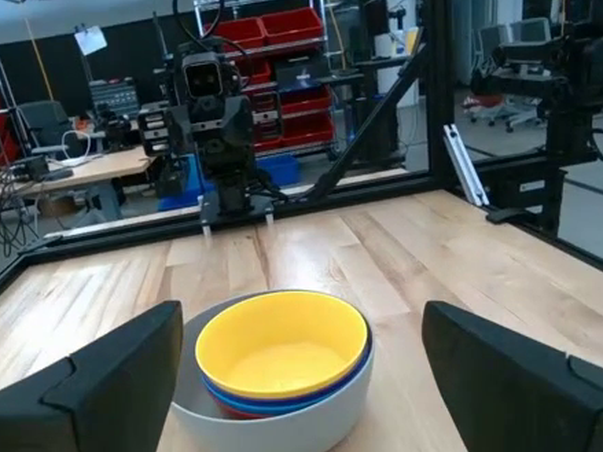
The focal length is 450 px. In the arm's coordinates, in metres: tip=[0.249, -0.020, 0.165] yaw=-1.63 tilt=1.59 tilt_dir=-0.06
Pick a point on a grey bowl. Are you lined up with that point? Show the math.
Grey bowl: pixel (272, 443)
Going straight down, the gripper lands: below the picture
Error right in the picture ≈ -0.029 m
Error up in the picture ≈ 0.122 m
Picture right, in the arm's axes = (cos(yaw), sin(yaw)) = (cos(-1.63), sin(-1.63)) = (-0.059, -0.998)
Picture up, in the arm's axes = (-sin(yaw), cos(yaw)) = (0.998, -0.059)
Move = error right · picture right + error up · picture up = -0.029 · (-0.059, -0.998) + 0.122 · (0.998, -0.059) = (0.123, 0.022) m
Target = tip + move = (0.249, -0.020) + (0.123, 0.022) = (0.372, 0.002) m
Length of the move = √(0.123² + 0.022²) = 0.125 m
Lined up (within 0.02 m)? 0.125 ≥ 0.02, so no
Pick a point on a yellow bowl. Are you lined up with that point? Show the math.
Yellow bowl: pixel (279, 346)
Going straight down, the gripper lands: below the picture
Error right in the picture ≈ -0.023 m
Error up in the picture ≈ 0.242 m
Picture right, in the arm's axes = (cos(yaw), sin(yaw)) = (cos(-1.63), sin(-1.63)) = (-0.059, -0.998)
Picture up, in the arm's axes = (-sin(yaw), cos(yaw)) = (0.998, -0.059)
Move = error right · picture right + error up · picture up = -0.023 · (-0.059, -0.998) + 0.242 · (0.998, -0.059) = (0.243, 0.009) m
Target = tip + move = (0.249, -0.020) + (0.243, 0.009) = (0.492, -0.011) m
Length of the move = √(0.243² + 0.009²) = 0.243 m
Lined up (within 0.02 m)? 0.243 ≥ 0.02, so no
